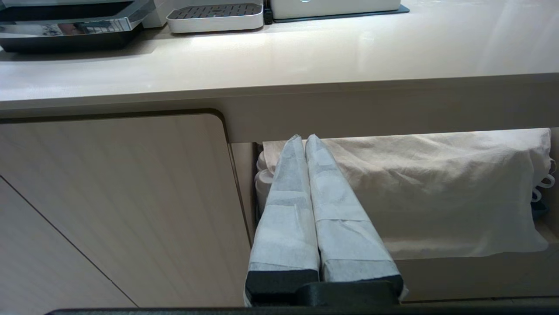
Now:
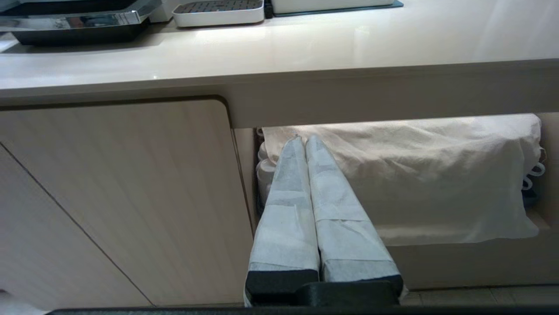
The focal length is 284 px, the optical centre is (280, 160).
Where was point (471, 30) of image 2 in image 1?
[482, 39]
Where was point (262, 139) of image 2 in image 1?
[261, 148]
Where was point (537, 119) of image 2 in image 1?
[547, 129]
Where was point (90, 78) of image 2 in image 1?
[76, 91]
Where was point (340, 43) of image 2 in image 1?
[344, 52]
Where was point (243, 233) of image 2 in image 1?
[242, 247]
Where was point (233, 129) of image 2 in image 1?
[230, 144]
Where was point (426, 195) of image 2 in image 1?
[431, 208]
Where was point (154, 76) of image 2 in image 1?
[147, 88]
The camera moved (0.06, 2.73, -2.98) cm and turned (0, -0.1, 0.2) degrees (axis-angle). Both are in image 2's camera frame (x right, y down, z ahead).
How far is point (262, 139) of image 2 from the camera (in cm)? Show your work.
In image 1: (261, 148)
Lens distortion: small
With the camera's turn undone = (261, 148) rotated by (0, 0.1, -0.2) degrees = (261, 148)
Parallax in y = 148 - 139 = 9 px, too small to triangulate
Depth by eye ≈ 82.9 cm
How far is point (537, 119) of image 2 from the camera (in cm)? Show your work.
In image 1: (547, 129)
Lens distortion: small
With the camera's turn undone = (547, 129) rotated by (0, 0.1, -0.2) degrees = (548, 128)
Parallax in x = 548 - 537 = 11 px
Pixels from centre = 548 - 280 = 268 px
Depth = (focal length × move right - pixels from centre × move ahead) / parallax = (284 × 0.06 - 268 × (-2.98)) / 11 = (17.04 - (-798.64)) / 11 = 815.68 / 11 = 74.2 cm
